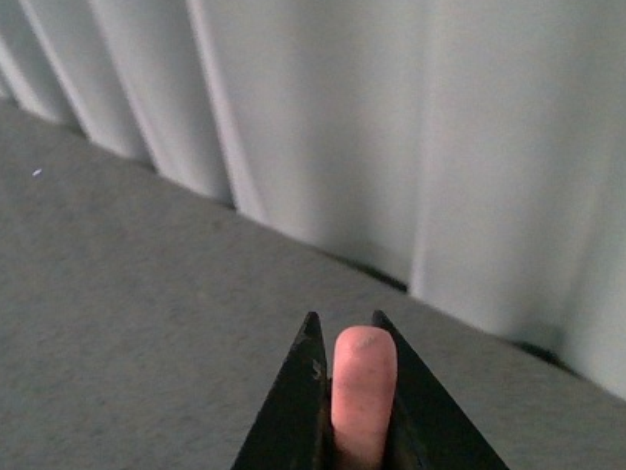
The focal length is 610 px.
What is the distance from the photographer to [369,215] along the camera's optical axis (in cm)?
57.0

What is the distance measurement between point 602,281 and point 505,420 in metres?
0.13

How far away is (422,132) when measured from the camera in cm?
40.3

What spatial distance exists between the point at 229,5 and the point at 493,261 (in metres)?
0.27

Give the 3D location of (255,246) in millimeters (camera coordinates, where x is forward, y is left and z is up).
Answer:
(622, 59, -11)

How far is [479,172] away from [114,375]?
352mm

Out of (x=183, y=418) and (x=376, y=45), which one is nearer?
(x=376, y=45)

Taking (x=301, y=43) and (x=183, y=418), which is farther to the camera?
(x=183, y=418)

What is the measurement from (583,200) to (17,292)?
0.53 metres

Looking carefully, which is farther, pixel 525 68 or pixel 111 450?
pixel 111 450

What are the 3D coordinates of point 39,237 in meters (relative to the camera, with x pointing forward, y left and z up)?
(0.662, 0.305, -0.003)

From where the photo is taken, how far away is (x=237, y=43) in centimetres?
44.8

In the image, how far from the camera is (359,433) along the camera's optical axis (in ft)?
0.26

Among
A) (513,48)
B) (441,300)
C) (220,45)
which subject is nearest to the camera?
(513,48)

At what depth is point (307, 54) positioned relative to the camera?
44.1 cm

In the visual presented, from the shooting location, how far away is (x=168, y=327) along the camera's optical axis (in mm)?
565

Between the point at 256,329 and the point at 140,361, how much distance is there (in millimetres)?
107

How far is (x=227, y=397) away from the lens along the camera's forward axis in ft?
1.68

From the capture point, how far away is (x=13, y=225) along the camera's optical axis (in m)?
0.68

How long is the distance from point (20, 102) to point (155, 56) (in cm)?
39.3

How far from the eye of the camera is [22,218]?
2.247 feet

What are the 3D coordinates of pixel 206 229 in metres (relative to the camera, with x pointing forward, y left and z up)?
(0.645, 0.113, 0.006)

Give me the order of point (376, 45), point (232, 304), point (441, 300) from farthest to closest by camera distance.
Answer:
1. point (232, 304)
2. point (441, 300)
3. point (376, 45)
